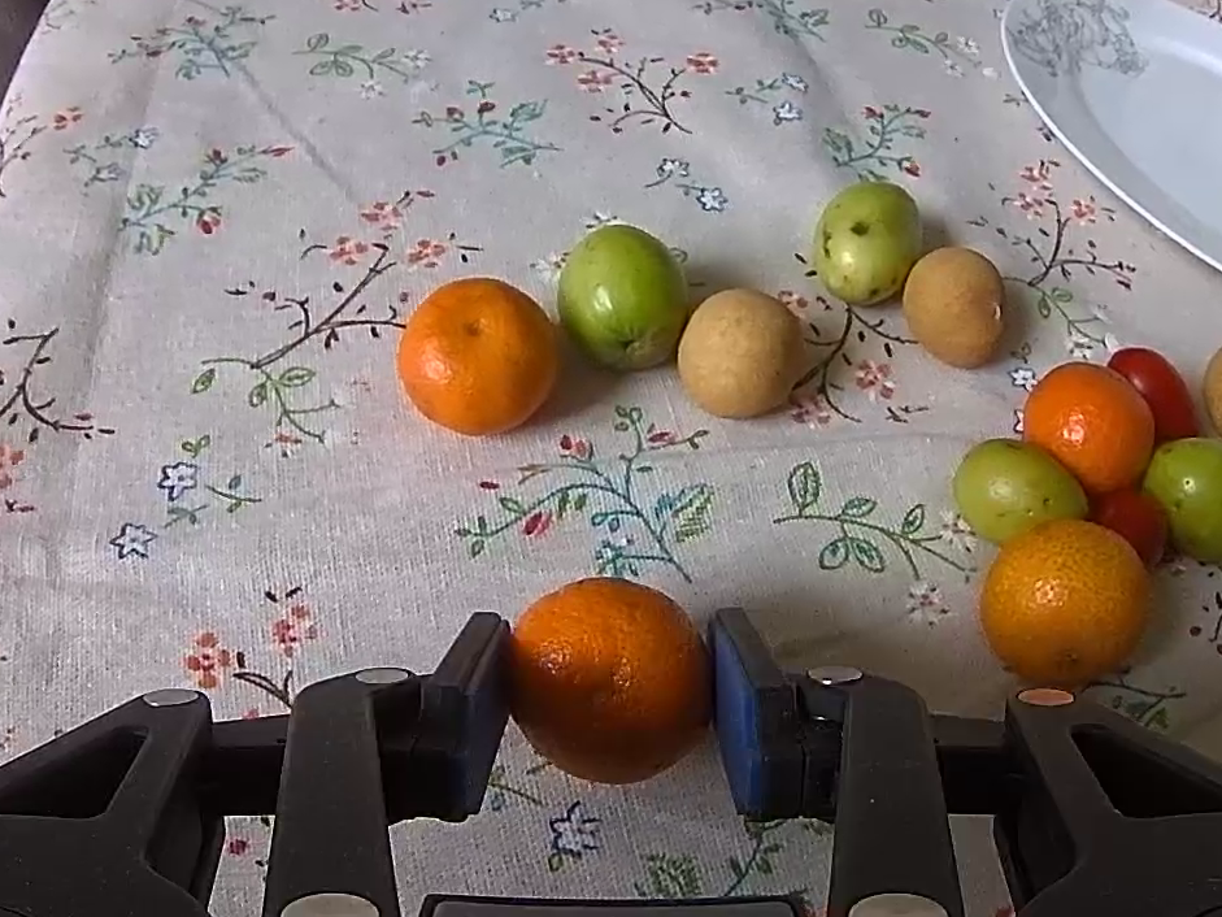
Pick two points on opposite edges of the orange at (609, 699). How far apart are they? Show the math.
True size ~ 3.0 cm
Edges: (609, 578), (609, 782)
Apparent size = 782 - 578 = 204 px
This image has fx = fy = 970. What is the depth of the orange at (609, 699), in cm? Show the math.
Depth = focal length * true size / apparent size = 970 * 3.0 / 204 = 14.3 cm
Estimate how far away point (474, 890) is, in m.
0.150
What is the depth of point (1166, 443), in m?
0.202
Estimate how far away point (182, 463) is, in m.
0.196
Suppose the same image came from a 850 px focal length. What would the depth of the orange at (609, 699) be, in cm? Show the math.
Depth = focal length * true size / apparent size = 850 * 3.0 / 204 = 12.5 cm
